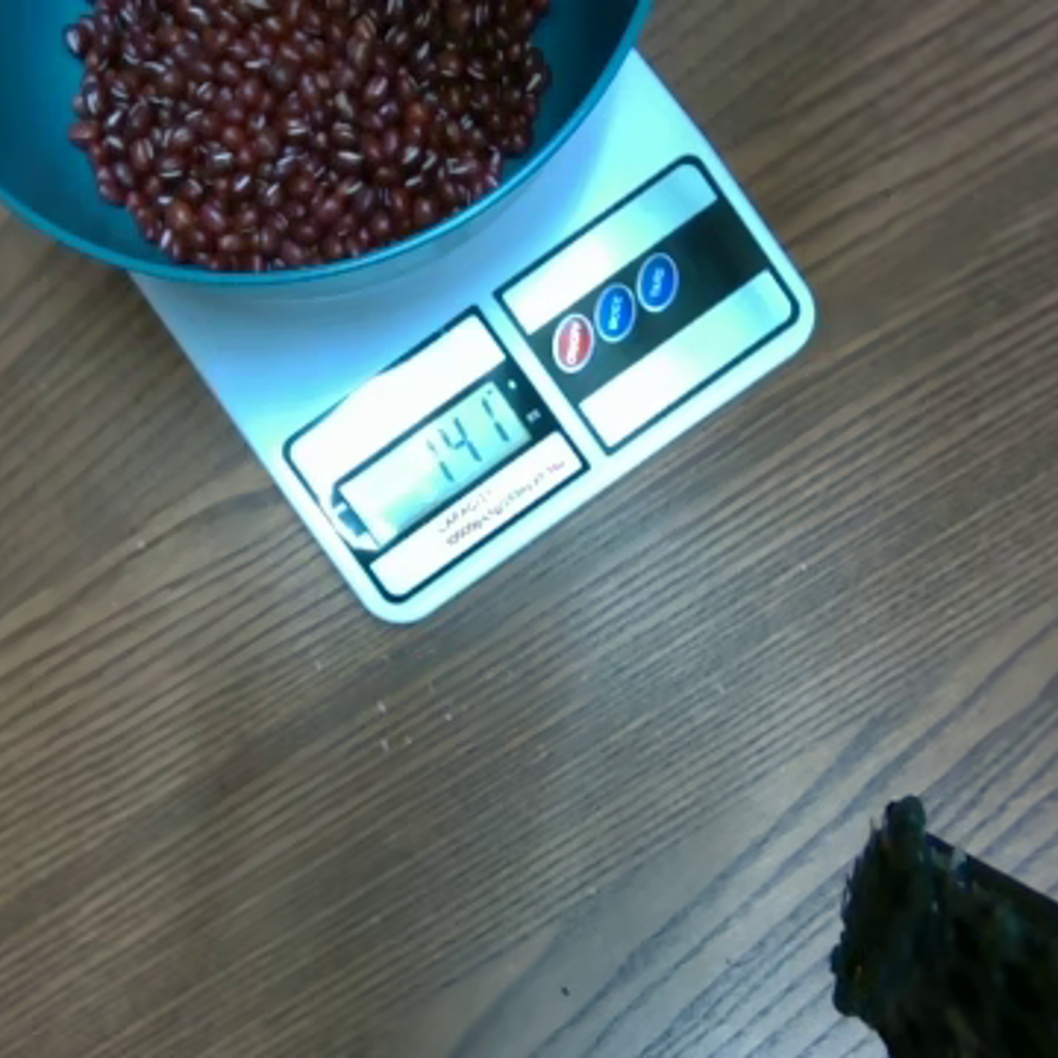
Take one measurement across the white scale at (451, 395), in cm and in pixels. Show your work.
Physical size: about 15.2 cm
Opposite edges: (263, 460), (710, 151)
Size in the image = sqrt((710 - 263)^2 + (460 - 151)^2) = 543 px
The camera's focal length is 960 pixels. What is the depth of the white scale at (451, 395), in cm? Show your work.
Depth = focal length * physical size / size in the image = 960 * 15.2 / 543 = 26.9 cm
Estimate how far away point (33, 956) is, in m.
0.28
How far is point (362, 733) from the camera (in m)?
0.28
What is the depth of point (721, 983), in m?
0.27
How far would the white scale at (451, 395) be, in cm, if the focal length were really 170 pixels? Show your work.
Depth = focal length * physical size / size in the image = 170 * 15.2 / 543 = 4.8 cm
